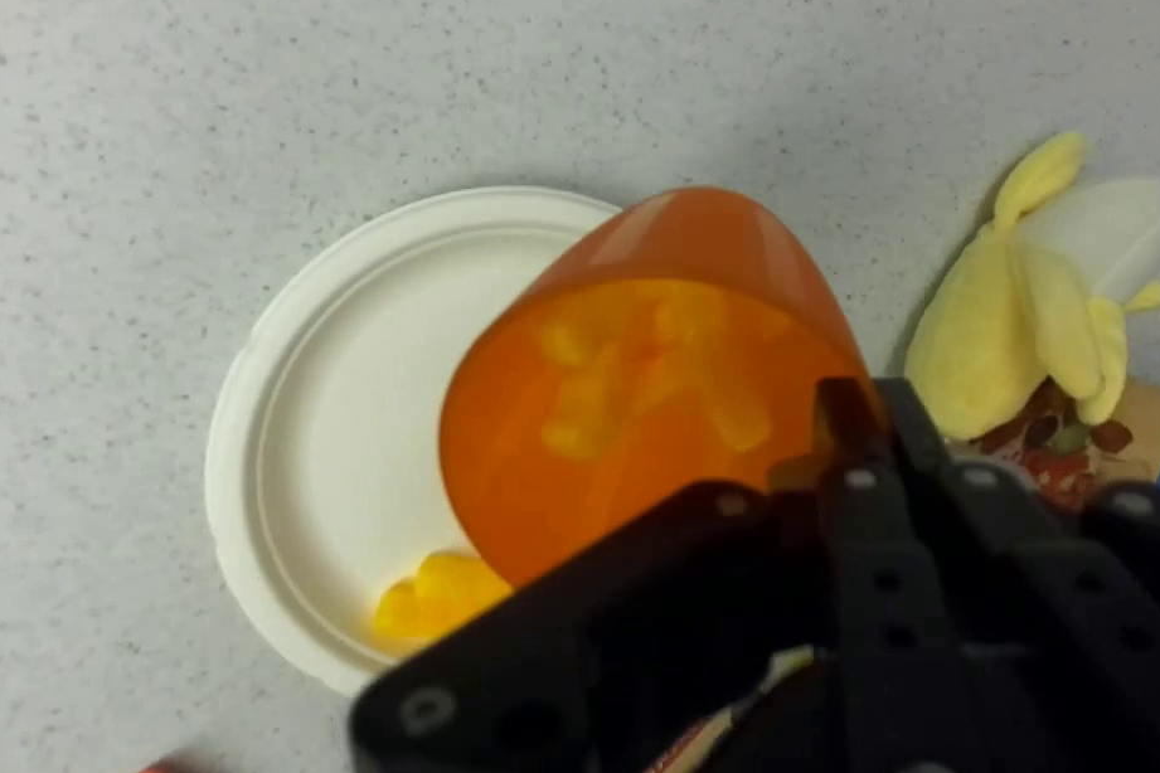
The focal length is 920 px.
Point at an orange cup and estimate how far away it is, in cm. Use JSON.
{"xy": [635, 383], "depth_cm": 20.2}
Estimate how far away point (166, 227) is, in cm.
26.3
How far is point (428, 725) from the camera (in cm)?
8.4
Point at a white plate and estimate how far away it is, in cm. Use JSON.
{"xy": [326, 499], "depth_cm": 28.9}
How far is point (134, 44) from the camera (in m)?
0.25
